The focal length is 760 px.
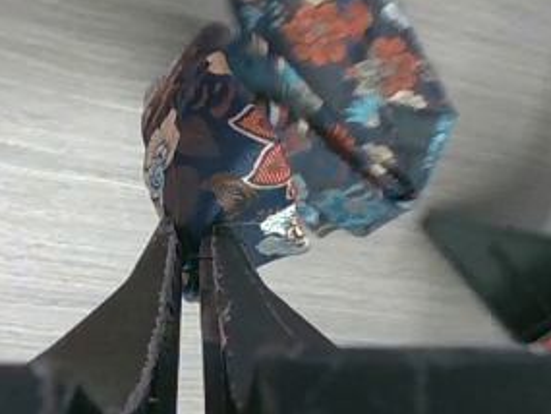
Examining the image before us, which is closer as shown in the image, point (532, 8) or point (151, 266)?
point (151, 266)

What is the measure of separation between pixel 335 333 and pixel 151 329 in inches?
14.02

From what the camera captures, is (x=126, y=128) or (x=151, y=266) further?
(x=126, y=128)

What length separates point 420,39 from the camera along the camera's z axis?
40.8 cm

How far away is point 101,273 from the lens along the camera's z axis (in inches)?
14.46

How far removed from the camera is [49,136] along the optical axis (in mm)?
337

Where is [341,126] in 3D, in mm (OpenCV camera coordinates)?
(31, -39, 369)

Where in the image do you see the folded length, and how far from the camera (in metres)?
(319, 41), 0.356 metres

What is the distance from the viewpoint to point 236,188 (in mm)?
148

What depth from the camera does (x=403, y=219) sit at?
438 millimetres

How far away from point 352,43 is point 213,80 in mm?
216

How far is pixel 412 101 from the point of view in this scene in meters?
0.403

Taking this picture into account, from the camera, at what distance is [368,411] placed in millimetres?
35

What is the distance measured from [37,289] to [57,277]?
0.010 m

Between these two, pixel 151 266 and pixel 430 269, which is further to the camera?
pixel 430 269

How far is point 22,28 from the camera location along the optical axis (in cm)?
31.8

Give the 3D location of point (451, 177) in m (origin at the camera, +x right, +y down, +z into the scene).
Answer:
(0.100, -0.018, 0.445)

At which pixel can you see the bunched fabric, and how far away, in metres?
[217, 147], 0.151 metres

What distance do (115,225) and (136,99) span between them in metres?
0.062
